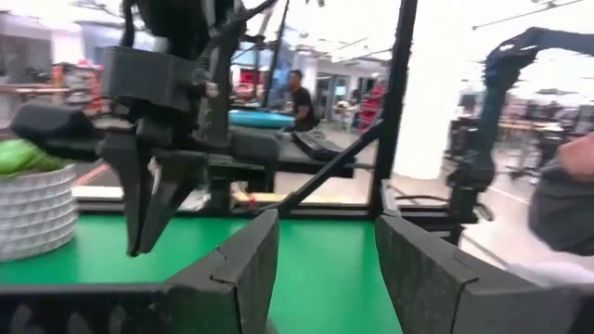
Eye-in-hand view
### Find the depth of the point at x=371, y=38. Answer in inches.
175 inches

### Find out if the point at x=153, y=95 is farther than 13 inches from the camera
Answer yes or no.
no

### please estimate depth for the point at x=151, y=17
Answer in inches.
8 inches

